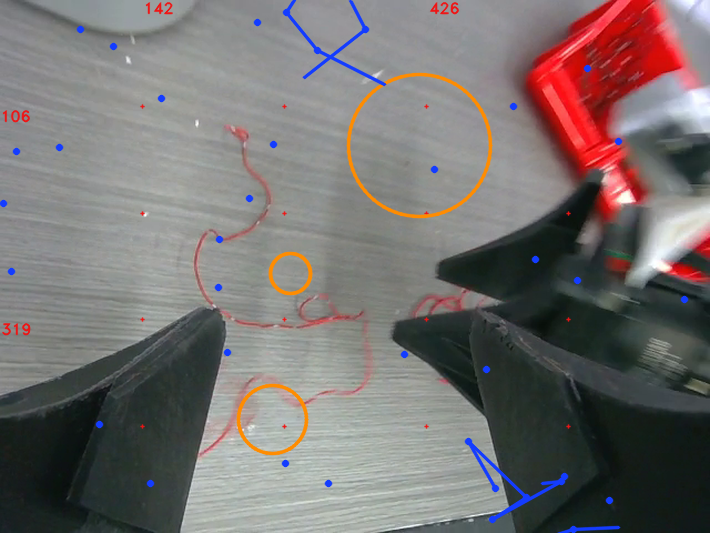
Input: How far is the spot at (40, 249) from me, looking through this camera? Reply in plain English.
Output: Its depth is about 24.9 centimeters.
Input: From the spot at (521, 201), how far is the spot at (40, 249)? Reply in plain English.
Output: Looks like 41.3 centimeters.
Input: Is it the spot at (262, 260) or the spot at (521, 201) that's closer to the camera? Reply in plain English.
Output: Pretty sure it's the spot at (262, 260).
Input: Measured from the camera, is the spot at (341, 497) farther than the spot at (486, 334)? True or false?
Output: True
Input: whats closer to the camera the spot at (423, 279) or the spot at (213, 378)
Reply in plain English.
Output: The spot at (213, 378) sits closer.
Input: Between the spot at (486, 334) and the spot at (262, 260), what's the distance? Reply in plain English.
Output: Approximately 20.9 centimeters.
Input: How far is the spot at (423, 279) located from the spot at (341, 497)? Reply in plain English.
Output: About 18.6 centimeters, straight-line.
